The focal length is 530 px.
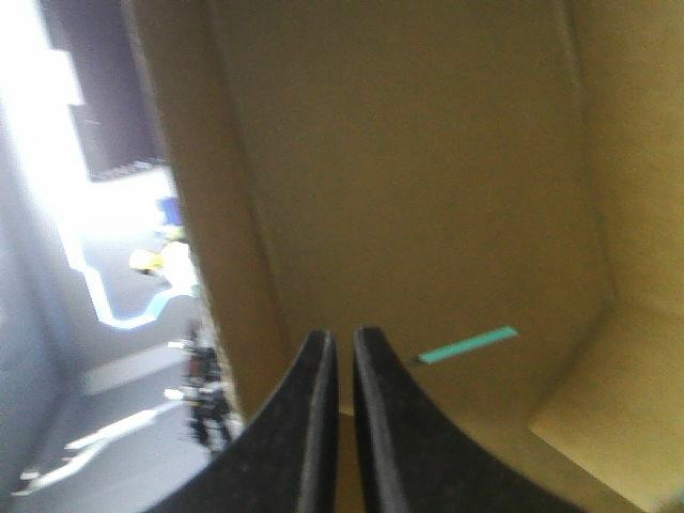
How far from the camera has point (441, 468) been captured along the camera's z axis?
67mm

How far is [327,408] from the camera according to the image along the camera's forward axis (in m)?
0.089

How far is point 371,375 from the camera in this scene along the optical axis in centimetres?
9.3

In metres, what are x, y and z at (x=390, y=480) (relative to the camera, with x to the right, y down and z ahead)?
(0.006, 0.031, 0.065)

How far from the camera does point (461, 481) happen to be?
6.3 cm

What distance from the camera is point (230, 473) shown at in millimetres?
67

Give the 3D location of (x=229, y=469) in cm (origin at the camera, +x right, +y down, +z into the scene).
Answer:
(-1.4, 3.1, 6.8)

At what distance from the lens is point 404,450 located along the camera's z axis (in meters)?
0.072

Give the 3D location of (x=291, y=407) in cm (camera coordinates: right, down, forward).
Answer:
(-0.7, 2.8, 8.4)

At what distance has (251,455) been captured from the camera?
2.81 inches

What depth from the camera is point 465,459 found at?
6.9 centimetres

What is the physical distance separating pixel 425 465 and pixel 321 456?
0.016 m

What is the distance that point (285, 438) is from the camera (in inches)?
2.97
